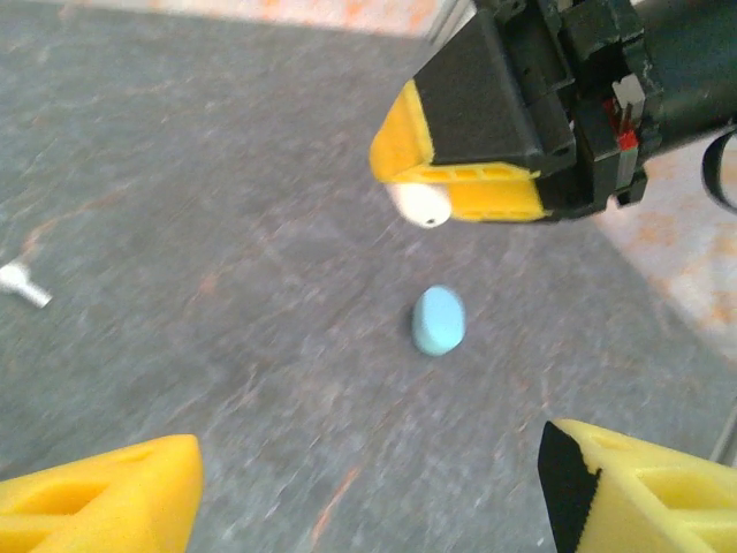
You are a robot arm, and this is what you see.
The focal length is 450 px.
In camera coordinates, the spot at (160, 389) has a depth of 27.8 centimetres.
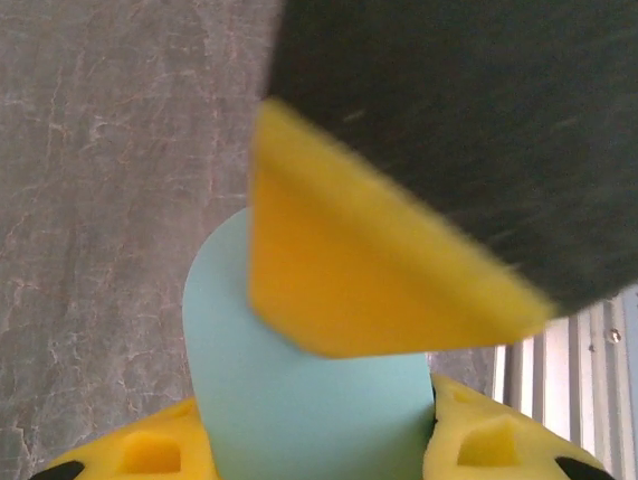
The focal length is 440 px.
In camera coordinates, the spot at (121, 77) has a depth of 35.8 centimetres.
